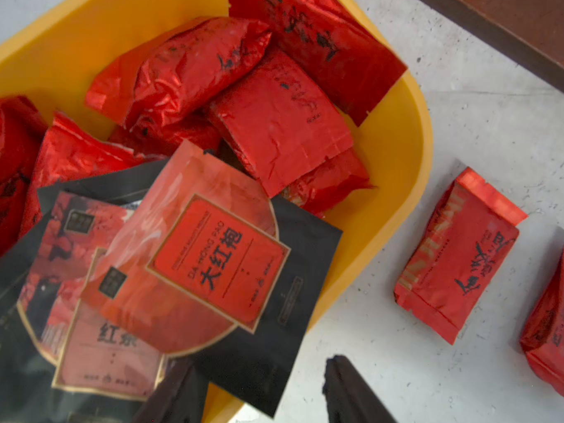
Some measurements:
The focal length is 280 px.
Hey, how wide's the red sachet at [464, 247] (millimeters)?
54 millimeters
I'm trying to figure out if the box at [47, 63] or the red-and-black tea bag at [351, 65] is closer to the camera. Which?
The box
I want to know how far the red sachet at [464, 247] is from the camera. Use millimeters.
192 millimeters
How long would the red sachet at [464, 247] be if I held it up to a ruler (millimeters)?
104 millimeters
